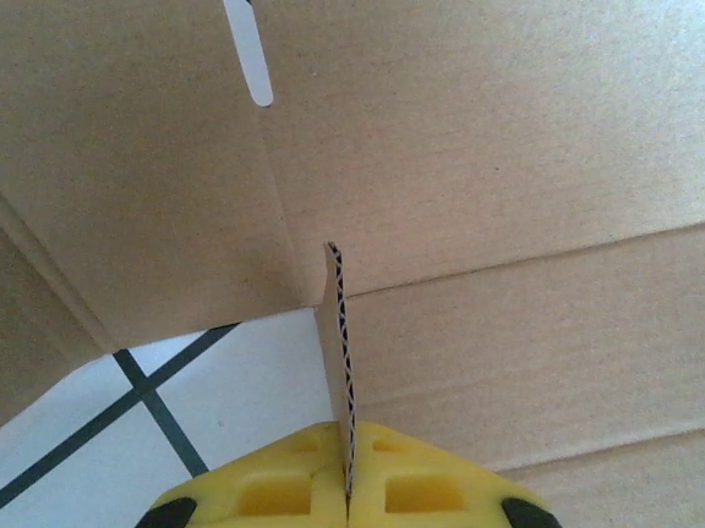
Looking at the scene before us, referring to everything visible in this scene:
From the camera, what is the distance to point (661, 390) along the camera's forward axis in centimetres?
11.8

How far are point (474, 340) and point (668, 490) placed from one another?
5.3 centimetres

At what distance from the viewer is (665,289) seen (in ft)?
0.416

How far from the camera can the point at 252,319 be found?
126 mm

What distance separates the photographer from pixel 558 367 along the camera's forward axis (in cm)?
11.9

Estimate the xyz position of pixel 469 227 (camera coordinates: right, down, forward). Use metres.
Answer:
(0.029, -0.009, 0.120)

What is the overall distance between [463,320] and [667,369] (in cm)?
5.0

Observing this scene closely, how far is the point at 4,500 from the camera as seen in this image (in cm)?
11.0

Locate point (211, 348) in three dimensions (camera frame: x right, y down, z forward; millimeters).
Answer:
(-36, 22, 123)

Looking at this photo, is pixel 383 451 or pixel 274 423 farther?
pixel 274 423

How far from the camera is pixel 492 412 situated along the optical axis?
0.115 metres

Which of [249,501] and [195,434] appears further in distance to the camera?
[195,434]

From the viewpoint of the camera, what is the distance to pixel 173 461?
0.370 ft

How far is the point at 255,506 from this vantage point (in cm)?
7.1

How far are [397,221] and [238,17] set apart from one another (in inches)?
4.06

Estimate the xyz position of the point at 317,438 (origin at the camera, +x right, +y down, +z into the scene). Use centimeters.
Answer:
(-0.6, 3.0, 8.3)

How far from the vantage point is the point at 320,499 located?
0.064m

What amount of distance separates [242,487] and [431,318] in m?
0.068
